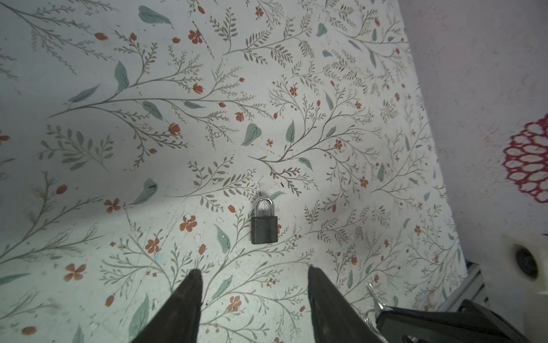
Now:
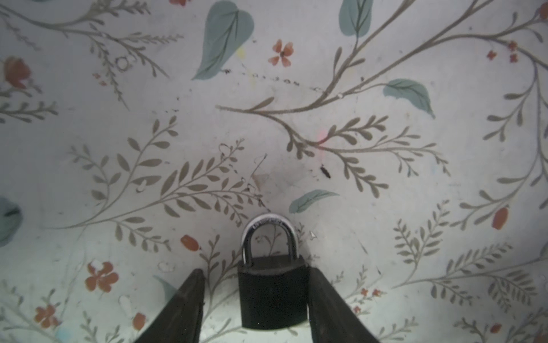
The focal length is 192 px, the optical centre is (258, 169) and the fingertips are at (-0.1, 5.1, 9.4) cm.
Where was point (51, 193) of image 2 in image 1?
[174, 179]
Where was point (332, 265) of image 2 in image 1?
[284, 223]
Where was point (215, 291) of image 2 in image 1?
[239, 233]
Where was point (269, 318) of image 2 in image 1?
[265, 238]
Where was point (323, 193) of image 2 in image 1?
[281, 192]
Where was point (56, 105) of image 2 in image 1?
[187, 144]
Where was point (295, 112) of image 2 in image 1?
[273, 162]
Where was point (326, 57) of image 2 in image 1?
[282, 146]
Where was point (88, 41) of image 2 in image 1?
[205, 124]
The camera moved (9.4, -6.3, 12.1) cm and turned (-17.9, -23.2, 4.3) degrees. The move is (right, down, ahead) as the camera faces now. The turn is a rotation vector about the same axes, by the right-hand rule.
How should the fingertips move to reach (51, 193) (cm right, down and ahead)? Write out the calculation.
Match in image 1: (174, 179)
Lens distortion: small
With the camera's turn undone = (174, 179) rotated by (17.9, 23.2, -4.3) degrees = (255, 122)
Shift in x = 255 - 51 = 204 px
Pixels from centre = 255 - 258 = -3 px
Depth = (focal length * move right - pixels from centre * move ahead) / shift = (192 * 9.4 - (-3) * 12.1) / 204 = (1804.8 - (-36.3)) / 204 = 1841.1 / 204 = 9.0 cm
Right of the camera = (x - centre x) * depth / focal length = (51 - 258) * 9.0 / 192 = -9.7 cm
Down from the camera = (y - centre y) * depth / focal length = (193 - 169) * 9.0 / 192 = 1.1 cm
From the fingertips = (right, down, depth) - fingertips = (-9.7, 1.1, 9.0) - (-0.1, 5.1, 9.4) = (-9.6, -4.0, -0.4) cm
Between the fingers? no
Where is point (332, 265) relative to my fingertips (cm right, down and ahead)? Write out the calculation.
Match in image 1: (284, 223)
Lens distortion: small
With the camera's turn undone = (284, 223) rotated by (17.9, 23.2, -4.3) degrees = (373, 159)
Shift in y = 159 - 265 = -106 px
Pixels from centre = 159 - 169 = -10 px
Depth = (focal length * move down - pixels from centre * move ahead) / shift = (192 * (-6.3) - (-10) * 12.1) / (-106) = (-1209.6 - (-121)) / (-106) = -1088.6 / (-106) = 10.3 cm
Right of the camera ~ 4.0 cm
Down from the camera ~ 4.9 cm
From the fingertips = (right, down, depth) - fingertips = (4.0, 4.9, 10.3) - (-0.1, 5.1, 9.4) = (4.1, -0.2, 0.9) cm
Between the fingers? maybe
